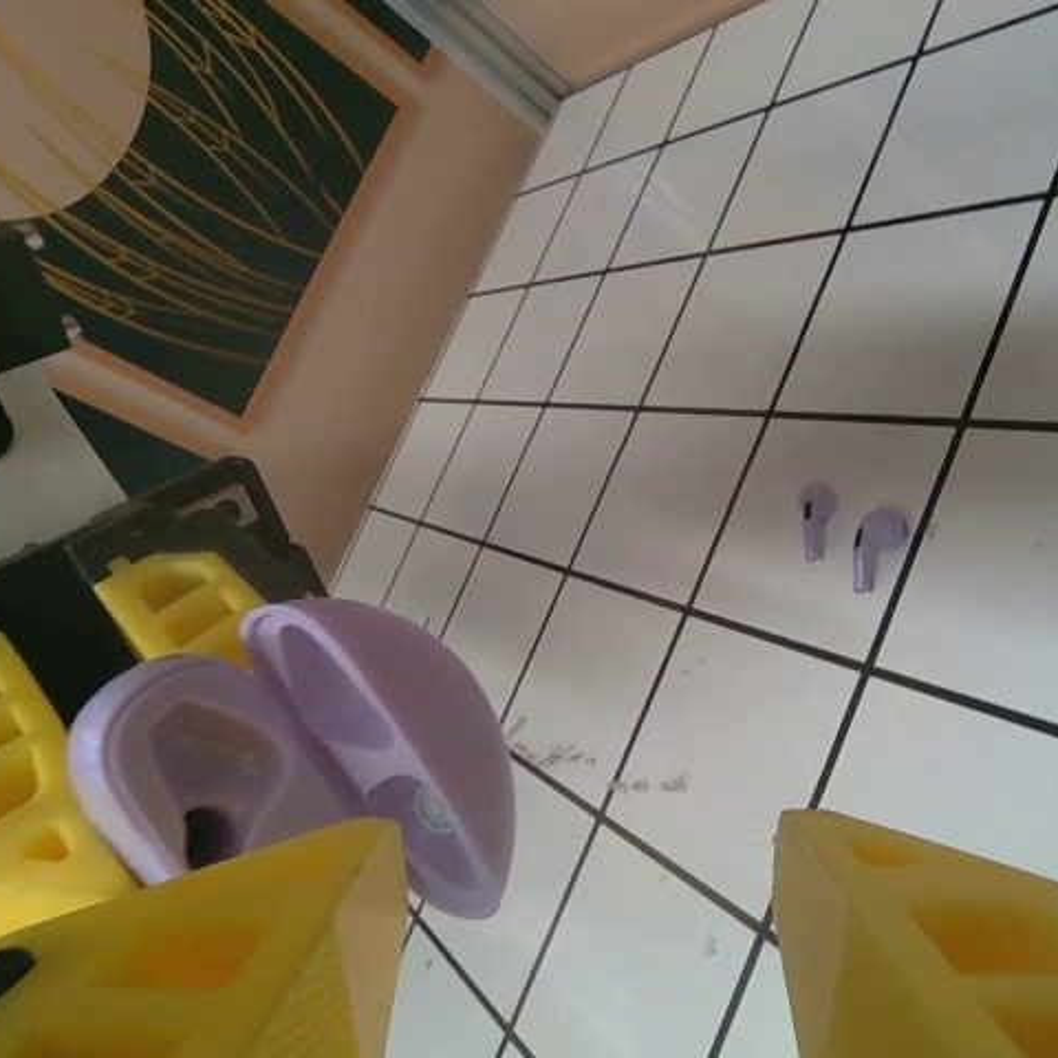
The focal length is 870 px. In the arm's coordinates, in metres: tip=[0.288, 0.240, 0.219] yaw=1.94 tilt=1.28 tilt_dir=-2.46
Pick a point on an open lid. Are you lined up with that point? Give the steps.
Open lid: at (395, 737)
Spot straight below the gripper: right of the picture
Offset right in the picture ≈ -0.018 m
Offset up in the picture ≈ 0.015 m
Picture right, in the arm's axes = (cos(yaw), sin(yaw)) = (cos(1.94), sin(1.94)) = (-0.361, 0.933)
Picture up, in the arm's axes = (-sin(yaw), cos(yaw)) = (-0.933, -0.361)
Move = offset right × picture right + offset up × picture up = -0.018 × (-0.361, 0.933) + 0.015 × (-0.933, -0.361) = (-0.007, -0.022) m
Goal = tip + move = (0.288, 0.240) + (-0.007, -0.022) = (0.281, 0.218) m
Distance to move = √((-0.007)² + (-0.022)²) = 0.023 m
Lined up (within 0.02 m)? 0.023 ≥ 0.02, so no
